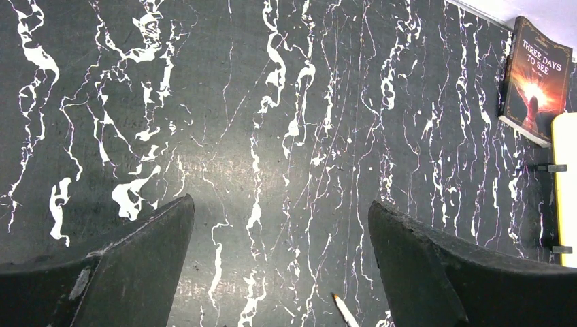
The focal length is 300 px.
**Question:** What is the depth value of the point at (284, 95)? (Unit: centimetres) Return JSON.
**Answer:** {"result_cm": 34.2}

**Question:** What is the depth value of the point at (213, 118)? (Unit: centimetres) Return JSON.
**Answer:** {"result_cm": 30.7}

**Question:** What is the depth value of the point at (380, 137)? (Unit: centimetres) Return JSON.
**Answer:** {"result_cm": 39.7}

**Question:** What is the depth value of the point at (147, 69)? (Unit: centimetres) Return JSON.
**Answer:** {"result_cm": 28.3}

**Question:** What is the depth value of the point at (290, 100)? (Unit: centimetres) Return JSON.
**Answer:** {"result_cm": 34.4}

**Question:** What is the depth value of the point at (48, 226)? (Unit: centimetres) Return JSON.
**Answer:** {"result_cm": 24.5}

